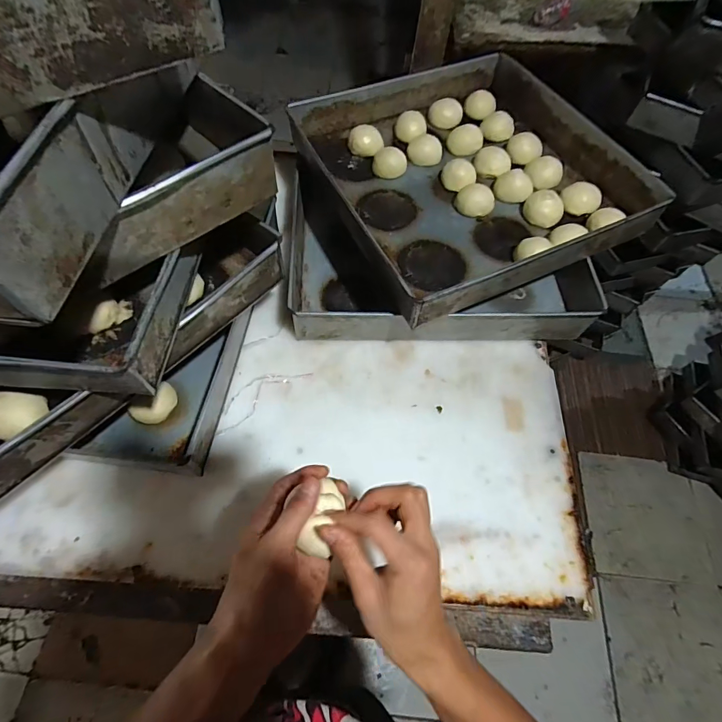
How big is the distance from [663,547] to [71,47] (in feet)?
5.546

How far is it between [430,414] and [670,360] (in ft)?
5.454

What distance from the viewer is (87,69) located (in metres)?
0.232

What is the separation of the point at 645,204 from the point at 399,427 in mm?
459

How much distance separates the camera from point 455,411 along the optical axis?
0.524 m

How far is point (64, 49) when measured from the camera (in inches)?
8.65

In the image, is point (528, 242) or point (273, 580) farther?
point (528, 242)

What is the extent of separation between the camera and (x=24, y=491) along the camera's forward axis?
0.448m

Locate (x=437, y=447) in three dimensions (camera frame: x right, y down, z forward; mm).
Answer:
(95, 107, 504)

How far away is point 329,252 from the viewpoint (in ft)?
2.088

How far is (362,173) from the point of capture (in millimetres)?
634

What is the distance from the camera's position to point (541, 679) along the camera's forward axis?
1.118 meters

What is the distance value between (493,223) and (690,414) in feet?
3.972

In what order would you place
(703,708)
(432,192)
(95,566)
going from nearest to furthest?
(95,566) → (432,192) → (703,708)

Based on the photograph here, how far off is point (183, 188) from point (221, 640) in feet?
1.087

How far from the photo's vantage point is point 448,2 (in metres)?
1.076

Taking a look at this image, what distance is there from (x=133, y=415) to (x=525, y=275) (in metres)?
0.506

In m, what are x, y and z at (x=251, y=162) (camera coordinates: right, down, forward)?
(-0.099, -0.180, 0.369)

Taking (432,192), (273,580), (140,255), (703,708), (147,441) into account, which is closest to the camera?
(273,580)

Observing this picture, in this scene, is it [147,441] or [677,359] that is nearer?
[147,441]

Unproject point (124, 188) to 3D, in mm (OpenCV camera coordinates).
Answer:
(-173, -126, 299)

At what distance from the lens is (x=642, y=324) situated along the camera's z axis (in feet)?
5.753

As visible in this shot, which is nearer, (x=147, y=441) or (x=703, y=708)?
(x=147, y=441)
